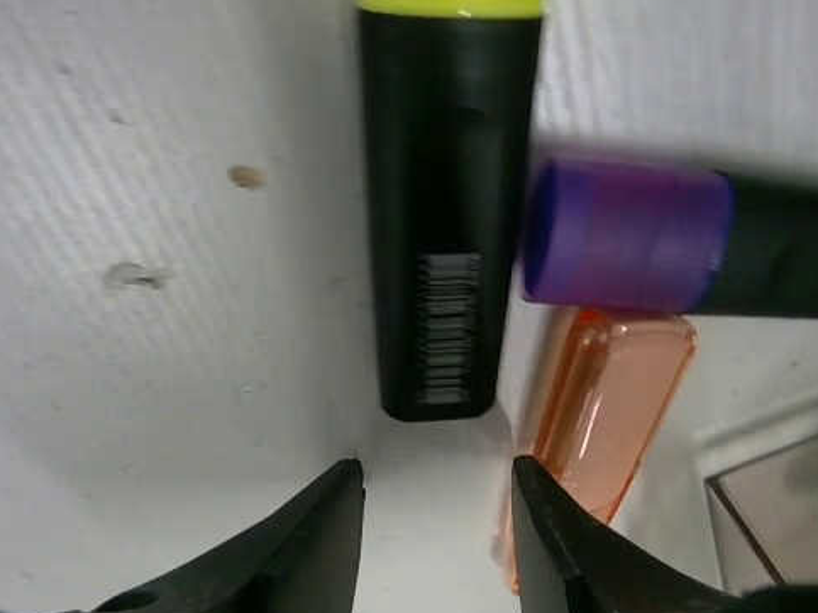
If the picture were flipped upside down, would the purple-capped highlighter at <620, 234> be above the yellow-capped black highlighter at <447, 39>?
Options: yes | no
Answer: yes
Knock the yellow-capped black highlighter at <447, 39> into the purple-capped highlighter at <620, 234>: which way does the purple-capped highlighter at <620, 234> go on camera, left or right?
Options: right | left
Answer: right
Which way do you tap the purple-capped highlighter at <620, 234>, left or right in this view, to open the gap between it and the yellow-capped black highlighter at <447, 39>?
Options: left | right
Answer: right
